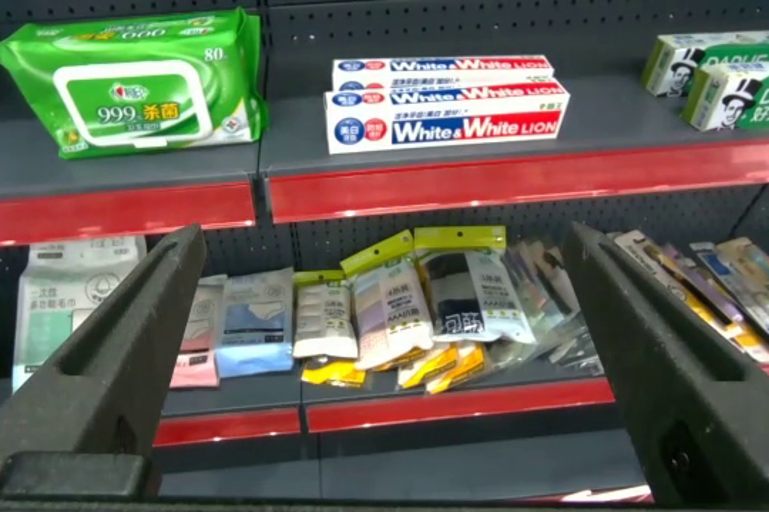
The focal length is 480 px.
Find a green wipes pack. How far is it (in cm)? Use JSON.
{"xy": [138, 84], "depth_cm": 38.3}
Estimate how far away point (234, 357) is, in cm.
72.6
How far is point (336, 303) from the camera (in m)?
0.790
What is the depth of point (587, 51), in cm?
58.7
